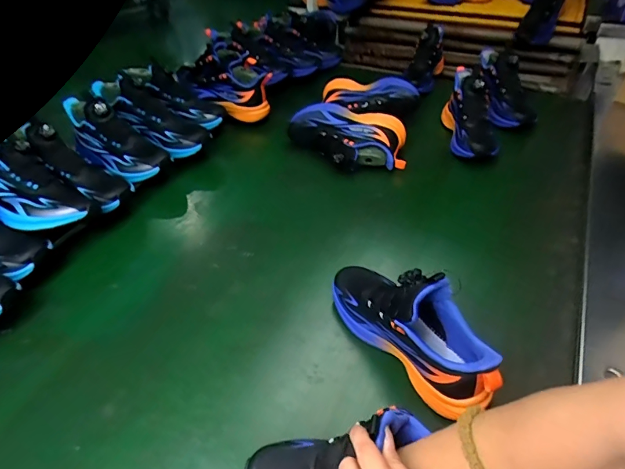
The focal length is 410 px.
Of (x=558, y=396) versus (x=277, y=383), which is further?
(x=277, y=383)

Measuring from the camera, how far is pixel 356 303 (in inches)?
21.00

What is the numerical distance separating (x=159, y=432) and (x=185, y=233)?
0.351 metres

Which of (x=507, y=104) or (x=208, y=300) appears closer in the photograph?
(x=208, y=300)

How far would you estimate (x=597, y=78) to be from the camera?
3.971ft

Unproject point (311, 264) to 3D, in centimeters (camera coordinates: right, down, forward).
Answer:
(-0.2, 4.8, 65.3)

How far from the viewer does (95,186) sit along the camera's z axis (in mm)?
748

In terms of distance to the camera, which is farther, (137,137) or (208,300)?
(137,137)

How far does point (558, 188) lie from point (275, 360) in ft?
2.109

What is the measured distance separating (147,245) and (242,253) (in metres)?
0.179

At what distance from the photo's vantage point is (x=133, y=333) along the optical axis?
1.879 ft

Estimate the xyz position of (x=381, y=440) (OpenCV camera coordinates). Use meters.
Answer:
(0.056, 0.166, 0.328)

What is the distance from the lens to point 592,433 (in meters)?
0.241

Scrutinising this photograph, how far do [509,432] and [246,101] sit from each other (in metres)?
0.907

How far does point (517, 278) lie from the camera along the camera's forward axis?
0.625 meters

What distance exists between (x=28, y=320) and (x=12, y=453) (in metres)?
0.213

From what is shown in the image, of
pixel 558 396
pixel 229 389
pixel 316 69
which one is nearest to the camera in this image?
pixel 558 396

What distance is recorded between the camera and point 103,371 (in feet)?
1.743

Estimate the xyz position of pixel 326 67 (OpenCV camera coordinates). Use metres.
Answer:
(0.044, -0.520, 1.266)

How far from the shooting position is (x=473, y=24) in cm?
154.8

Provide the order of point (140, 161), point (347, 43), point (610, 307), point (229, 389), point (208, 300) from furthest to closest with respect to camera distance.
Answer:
point (347, 43) → point (610, 307) → point (140, 161) → point (208, 300) → point (229, 389)

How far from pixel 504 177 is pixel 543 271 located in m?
0.315

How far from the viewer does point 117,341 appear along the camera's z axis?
1.861 ft
